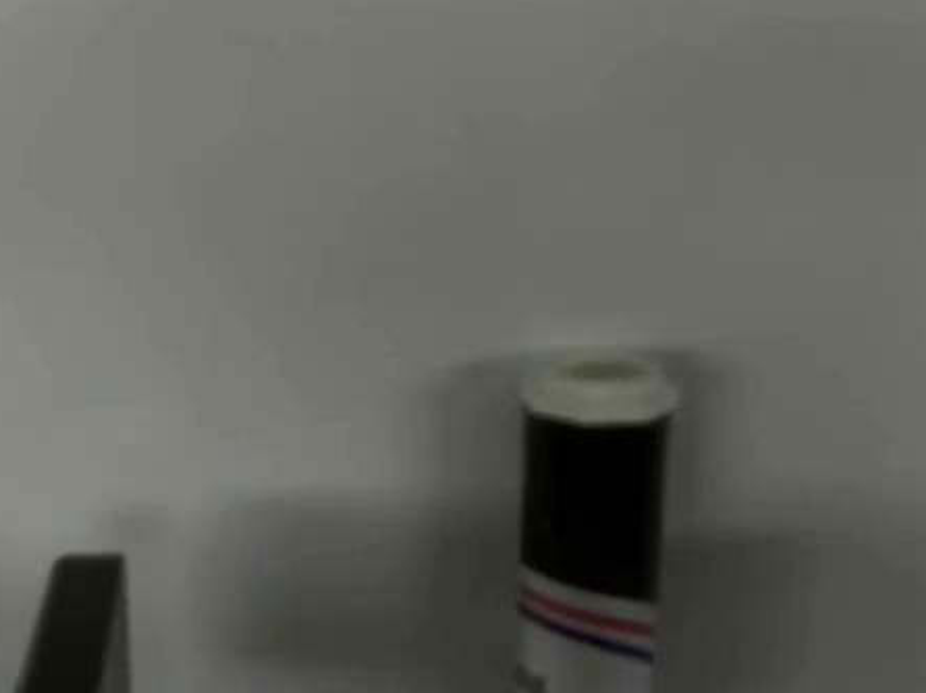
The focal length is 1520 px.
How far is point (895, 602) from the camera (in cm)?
18.0
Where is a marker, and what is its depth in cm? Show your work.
Position in the image: (596, 399)
Opposite edges: (519, 642), (656, 646)
Span in the image = √((656 − 519)² + (646 − 642)²) = 137 px
Physical span ≈ 1.5 cm
Distance from the camera = focal length × physical span / span in the image = 1520 × 1.5 / 137 = 16.6 cm
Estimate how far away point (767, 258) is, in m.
0.17
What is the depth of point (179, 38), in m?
0.16
